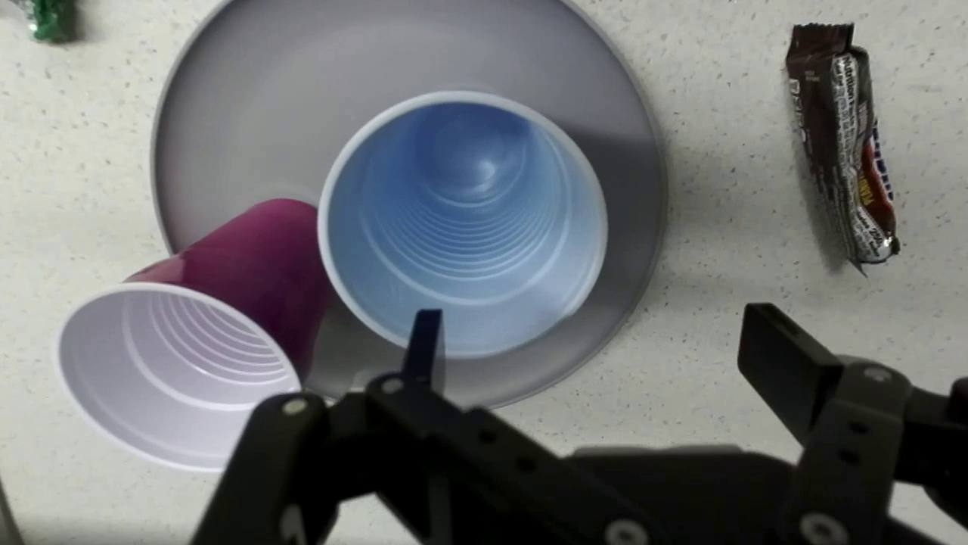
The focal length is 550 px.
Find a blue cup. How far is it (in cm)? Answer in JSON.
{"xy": [465, 220], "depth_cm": 28.0}
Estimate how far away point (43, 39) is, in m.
0.255
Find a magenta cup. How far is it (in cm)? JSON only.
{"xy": [183, 345], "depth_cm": 25.7}
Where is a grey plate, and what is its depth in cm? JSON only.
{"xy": [293, 66], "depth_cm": 26.4}
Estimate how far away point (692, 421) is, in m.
0.381
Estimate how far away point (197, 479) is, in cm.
40.5
